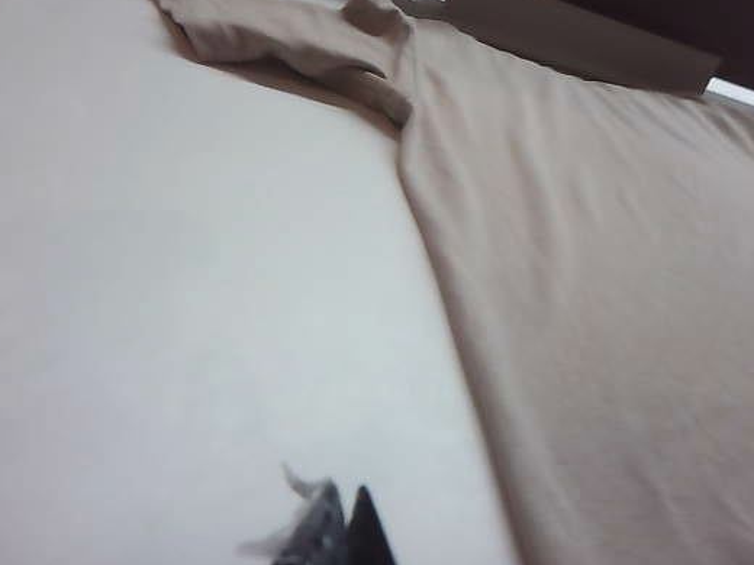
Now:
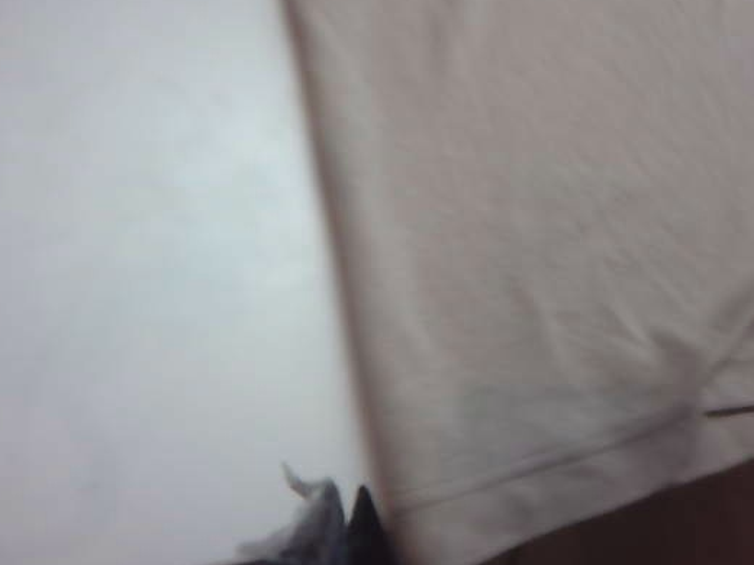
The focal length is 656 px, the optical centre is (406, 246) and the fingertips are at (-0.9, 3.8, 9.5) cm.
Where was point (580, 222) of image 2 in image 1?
[680, 425]
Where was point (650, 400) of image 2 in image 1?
out of view
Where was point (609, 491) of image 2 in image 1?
out of view
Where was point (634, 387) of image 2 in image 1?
out of view
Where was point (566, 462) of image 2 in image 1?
out of view
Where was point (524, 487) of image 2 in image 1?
out of view
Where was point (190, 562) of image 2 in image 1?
out of view
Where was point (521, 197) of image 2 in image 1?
[626, 399]
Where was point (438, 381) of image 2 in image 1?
[580, 534]
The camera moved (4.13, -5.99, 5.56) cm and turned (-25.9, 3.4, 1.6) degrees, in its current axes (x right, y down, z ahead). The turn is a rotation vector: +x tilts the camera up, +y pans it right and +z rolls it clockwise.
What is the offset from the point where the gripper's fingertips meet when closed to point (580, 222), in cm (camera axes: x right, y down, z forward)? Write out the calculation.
In image 1: (680, 425)
Lens distortion: small
With the camera's turn undone = (680, 425) rotated by (25.9, -3.4, -1.6) degrees = (632, 115)
Parallax in y = 115 - 222 = -107 px
Pixels from centre = 115 - 246 = -131 px
Depth = (focal length * move down - pixels from centre * move ahead) / parallax = (656 * (-5.99) - (-131) * 5.56) / (-107) = (-3929.44 - (-728.36)) / (-107) = -3201.08 / (-107) = 29.9 cm
Right of the camera = (x - centre x) * depth / focal length = (580 - 406) * 29.9 / 656 = 7.9 cm
Down from the camera = (y - centre y) * depth / focal length = (222 - 246) * 29.9 / 656 = -1.1 cm
From the fingertips = (right, down, depth) - fingertips = (7.9, -1.1, 29.9) - (-0.9, 3.8, 9.5) = (8.8, -4.9, 20.4) cm
If I closed now, would that point be between the fingertips? no
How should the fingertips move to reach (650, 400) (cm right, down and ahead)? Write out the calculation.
In image 1: out of view, so can't triangulate
Estimated depth ~ 25.5 cm
Right of the camera = (x - centre x) * depth / focal length = (650 - 406) * 25.5 / 656 = 9.5 cm
Down from the camera = (y - centre y) * depth / focal length = (400 - 246) * 25.5 / 656 = 6.0 cm
From the fingertips = (right, down, depth) - fingertips = (9.5, 6.0, 25.5) - (-0.9, 3.8, 9.5) = (10.4, 2.2, 16.0) cm
If I closed now, would that point be between the fingertips? no
